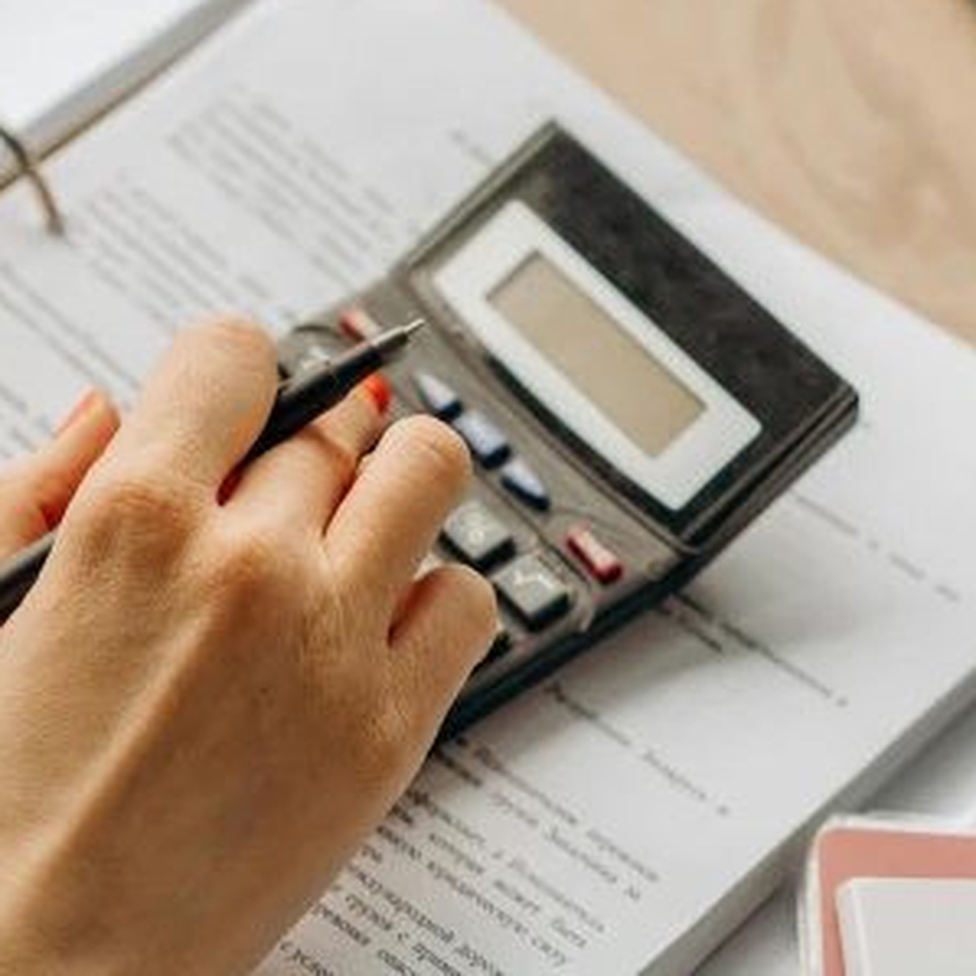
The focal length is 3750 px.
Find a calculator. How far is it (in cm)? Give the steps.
Location: (589, 399)
Edges: (517, 151), (647, 608)
Size in pixels = √((647 − 517)² + (608 − 151)²) = 475 px
Actual size ≈ 7.4 cm
Depth = focal length × actual size / size in pixels = 3750 × 7.4 / 475 = 58.4 cm
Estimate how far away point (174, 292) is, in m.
0.62
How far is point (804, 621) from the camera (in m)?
0.58
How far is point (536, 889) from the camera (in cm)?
54.8
